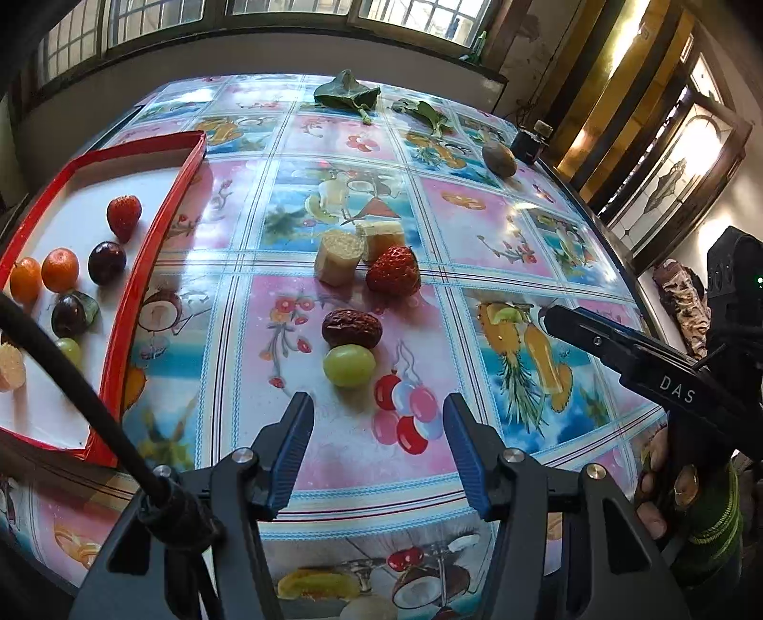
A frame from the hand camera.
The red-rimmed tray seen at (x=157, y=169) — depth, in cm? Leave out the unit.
20.1
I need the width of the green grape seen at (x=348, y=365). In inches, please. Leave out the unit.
1.0
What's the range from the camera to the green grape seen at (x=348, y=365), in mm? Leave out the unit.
135
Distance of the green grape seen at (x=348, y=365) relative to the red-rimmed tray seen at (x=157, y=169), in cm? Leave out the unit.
27.7
